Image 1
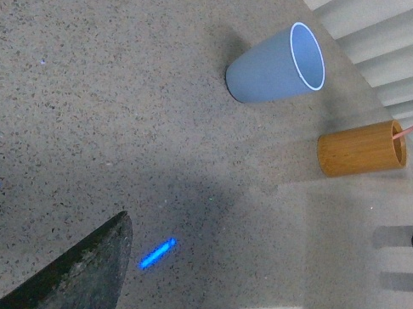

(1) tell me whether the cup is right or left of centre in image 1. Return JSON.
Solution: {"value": "right"}
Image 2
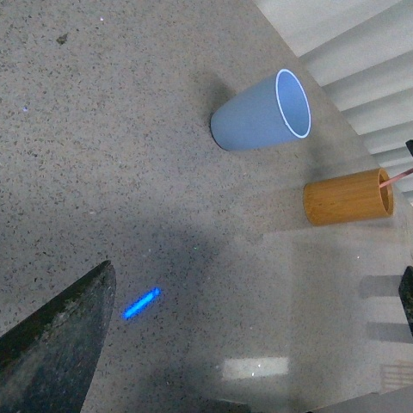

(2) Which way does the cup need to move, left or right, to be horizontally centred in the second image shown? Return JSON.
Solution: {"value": "left"}
